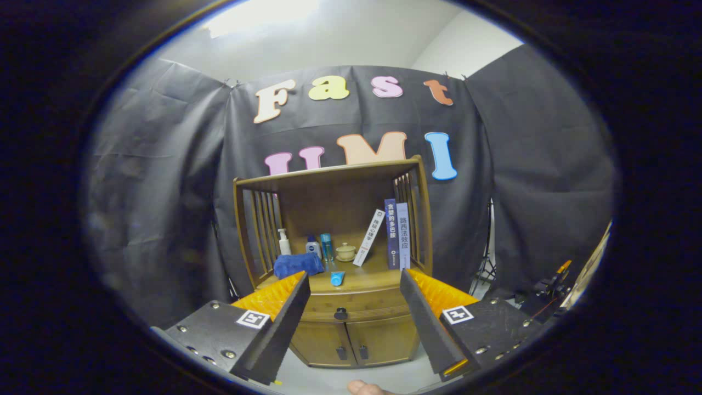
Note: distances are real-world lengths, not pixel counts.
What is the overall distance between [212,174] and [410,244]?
3.395 feet

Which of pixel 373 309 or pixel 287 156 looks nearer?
pixel 373 309

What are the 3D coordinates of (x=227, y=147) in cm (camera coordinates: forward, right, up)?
(80.3, -74.6, 38.5)

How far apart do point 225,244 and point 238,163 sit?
0.505 metres

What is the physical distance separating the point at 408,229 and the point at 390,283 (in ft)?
0.642

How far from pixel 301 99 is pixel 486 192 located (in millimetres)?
1314

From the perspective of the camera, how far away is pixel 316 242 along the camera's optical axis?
74.5cm

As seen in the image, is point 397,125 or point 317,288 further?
point 397,125

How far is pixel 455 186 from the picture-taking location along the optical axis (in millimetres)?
882

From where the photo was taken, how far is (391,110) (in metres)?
0.905

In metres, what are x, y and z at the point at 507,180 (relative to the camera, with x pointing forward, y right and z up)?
(0.812, 0.948, 0.171)

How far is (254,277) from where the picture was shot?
458 millimetres

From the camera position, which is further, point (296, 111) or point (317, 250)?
point (296, 111)

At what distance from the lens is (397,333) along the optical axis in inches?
17.08

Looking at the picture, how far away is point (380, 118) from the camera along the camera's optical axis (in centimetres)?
89.4

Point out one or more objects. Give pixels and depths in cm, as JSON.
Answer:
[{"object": "folded blue cloth", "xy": [298, 265], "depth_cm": 55.7}, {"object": "white pump bottle", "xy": [283, 242], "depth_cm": 69.9}, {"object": "lidded pot", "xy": [345, 252], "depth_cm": 69.6}, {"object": "wooden cabinet", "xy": [351, 328], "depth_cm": 43.2}, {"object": "countertop", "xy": [373, 280], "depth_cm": 50.6}, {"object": "blue tube", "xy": [337, 278], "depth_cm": 48.7}]

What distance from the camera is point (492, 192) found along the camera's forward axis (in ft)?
3.024

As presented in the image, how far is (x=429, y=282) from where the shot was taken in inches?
4.60
